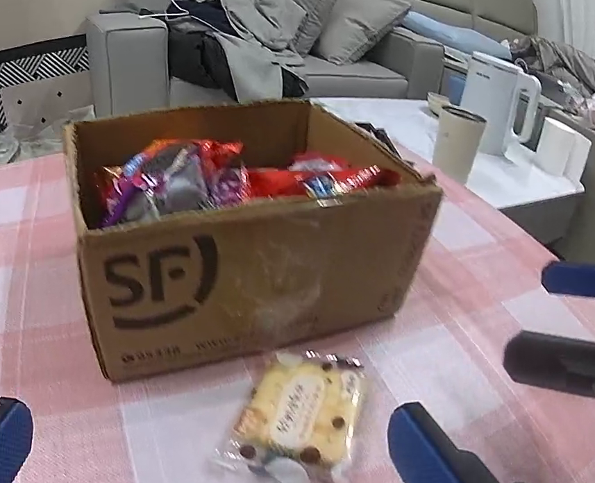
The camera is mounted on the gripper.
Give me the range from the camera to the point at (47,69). 190.2 cm.
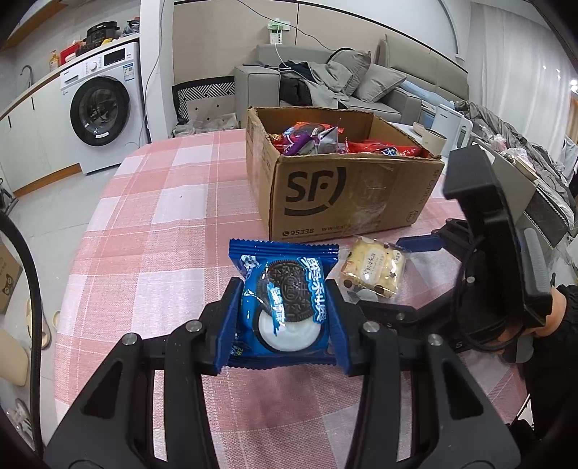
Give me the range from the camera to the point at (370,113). 38.1 cm.
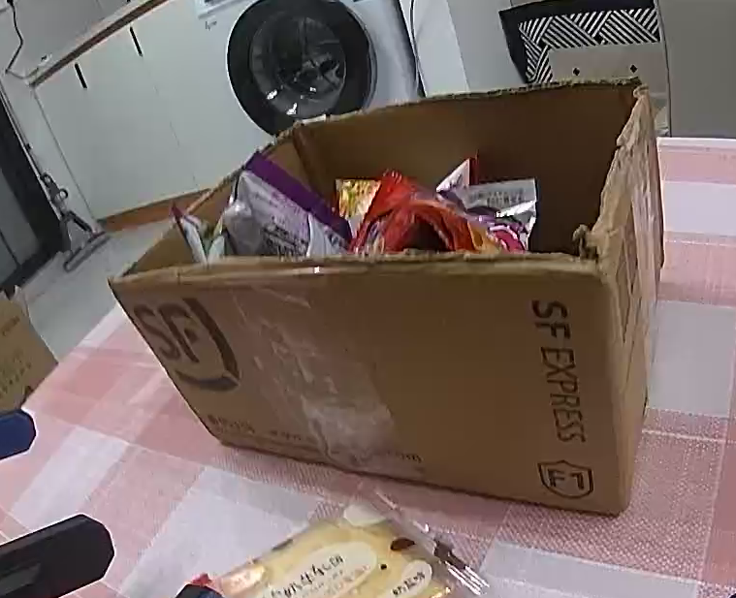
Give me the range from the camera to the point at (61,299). 243.5 cm.
